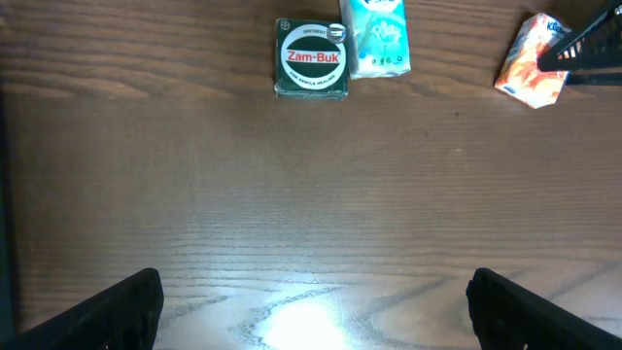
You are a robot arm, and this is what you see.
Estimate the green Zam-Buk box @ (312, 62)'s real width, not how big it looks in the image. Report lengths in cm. Approx. 6.0 cm.
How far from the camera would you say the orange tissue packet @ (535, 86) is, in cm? Approx. 29.3 cm.
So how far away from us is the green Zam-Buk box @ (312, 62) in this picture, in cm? Approx. 27.0 cm.
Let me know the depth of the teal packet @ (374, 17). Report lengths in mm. Approx. 266 mm.
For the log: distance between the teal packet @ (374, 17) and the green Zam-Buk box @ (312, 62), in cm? Approx. 6.5 cm.
